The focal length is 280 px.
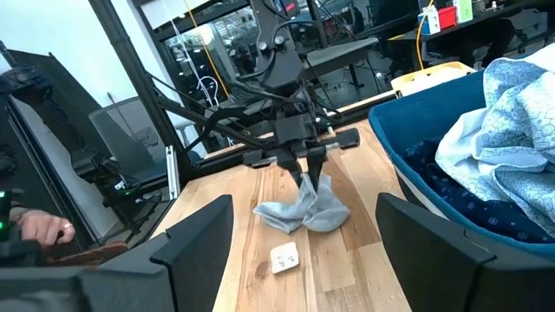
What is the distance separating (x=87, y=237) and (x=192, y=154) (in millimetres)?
2188

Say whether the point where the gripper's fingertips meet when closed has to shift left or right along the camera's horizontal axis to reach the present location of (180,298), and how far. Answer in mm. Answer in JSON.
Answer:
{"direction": "left", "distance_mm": 34}

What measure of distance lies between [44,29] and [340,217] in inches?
130.57

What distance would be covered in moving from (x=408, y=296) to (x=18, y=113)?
281.8 centimetres

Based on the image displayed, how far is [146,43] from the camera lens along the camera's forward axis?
3.054 m

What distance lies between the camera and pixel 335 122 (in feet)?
2.490

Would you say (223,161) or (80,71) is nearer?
(223,161)

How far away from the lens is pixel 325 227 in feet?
1.241

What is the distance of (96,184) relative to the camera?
0.801m

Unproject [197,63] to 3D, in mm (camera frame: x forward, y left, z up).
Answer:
(3359, 1046, 1114)

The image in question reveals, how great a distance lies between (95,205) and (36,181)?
0.595 m

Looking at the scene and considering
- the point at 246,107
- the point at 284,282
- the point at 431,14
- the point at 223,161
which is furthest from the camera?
the point at 431,14

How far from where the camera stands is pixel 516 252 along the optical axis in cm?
6.2

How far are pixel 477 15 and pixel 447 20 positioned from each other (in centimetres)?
25.0

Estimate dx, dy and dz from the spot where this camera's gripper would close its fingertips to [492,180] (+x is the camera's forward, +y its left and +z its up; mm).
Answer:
(97, -143, 0)

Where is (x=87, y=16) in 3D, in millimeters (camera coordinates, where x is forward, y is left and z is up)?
(2573, 1830, 1302)

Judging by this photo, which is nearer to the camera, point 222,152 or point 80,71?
point 222,152

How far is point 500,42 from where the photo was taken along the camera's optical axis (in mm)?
2395

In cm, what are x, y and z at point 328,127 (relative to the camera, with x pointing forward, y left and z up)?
(74.6, -11.6, 7.6)

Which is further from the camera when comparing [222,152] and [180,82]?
[180,82]

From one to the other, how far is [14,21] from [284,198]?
3.279 metres

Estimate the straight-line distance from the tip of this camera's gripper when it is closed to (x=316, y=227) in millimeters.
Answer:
284

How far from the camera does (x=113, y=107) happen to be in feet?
8.735

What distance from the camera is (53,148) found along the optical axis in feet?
7.394

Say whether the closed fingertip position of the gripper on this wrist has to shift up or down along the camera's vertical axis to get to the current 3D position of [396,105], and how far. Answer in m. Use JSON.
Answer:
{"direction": "up", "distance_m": 0.085}

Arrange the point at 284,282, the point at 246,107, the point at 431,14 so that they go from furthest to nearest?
the point at 431,14 → the point at 246,107 → the point at 284,282

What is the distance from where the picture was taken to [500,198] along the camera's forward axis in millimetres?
201
